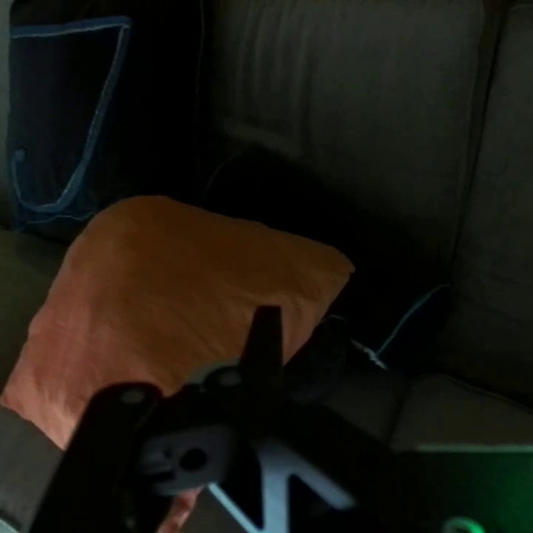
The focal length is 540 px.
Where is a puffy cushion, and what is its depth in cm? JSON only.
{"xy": [163, 289], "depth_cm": 60.6}
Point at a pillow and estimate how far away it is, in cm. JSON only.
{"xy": [67, 111], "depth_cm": 86.5}
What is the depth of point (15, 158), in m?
0.925
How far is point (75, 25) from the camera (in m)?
0.862
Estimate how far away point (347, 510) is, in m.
0.078
